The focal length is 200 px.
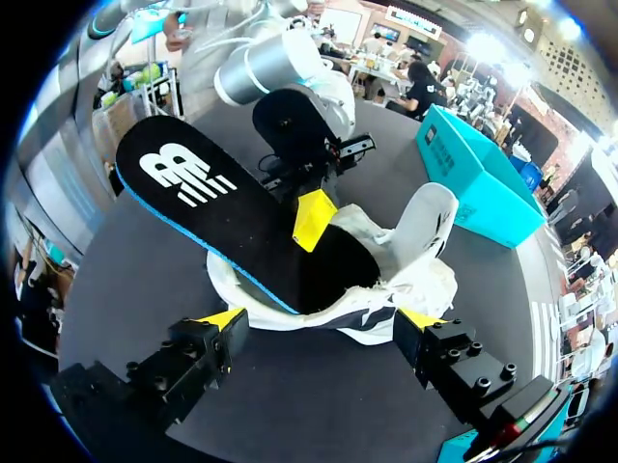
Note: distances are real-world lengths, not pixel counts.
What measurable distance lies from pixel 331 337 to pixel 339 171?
18.0 centimetres

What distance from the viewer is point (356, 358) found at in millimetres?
203

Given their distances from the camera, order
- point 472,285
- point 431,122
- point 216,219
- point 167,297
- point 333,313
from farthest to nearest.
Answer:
point 431,122, point 472,285, point 167,297, point 333,313, point 216,219

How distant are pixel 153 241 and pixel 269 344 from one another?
22.3 cm

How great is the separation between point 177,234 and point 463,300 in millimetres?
457

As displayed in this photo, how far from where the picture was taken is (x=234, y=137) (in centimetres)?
38.5

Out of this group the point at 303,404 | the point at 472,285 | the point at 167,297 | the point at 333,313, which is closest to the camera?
the point at 333,313

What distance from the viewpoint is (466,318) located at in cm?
25.1

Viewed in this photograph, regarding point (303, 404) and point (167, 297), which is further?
point (167, 297)

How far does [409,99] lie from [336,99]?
171.5cm

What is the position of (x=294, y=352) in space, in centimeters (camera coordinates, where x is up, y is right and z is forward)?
(-12.6, -3.0, 19.5)

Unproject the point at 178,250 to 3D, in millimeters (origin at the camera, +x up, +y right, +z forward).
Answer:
(-18, -197, 227)

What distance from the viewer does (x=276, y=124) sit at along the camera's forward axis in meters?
0.17

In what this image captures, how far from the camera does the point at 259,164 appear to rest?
34.4 cm

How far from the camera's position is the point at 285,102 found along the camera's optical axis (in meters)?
0.15

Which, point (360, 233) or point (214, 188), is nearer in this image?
point (214, 188)

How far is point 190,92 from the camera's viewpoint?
53.6cm

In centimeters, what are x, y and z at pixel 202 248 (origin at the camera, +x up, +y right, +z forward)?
(-1.5, -16.1, 23.8)

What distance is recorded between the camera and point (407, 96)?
4.544 feet

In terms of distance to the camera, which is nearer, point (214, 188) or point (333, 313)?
point (214, 188)

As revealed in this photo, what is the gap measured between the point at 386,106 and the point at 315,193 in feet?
7.04

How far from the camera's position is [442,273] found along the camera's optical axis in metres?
0.22

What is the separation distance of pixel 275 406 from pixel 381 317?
15.0cm
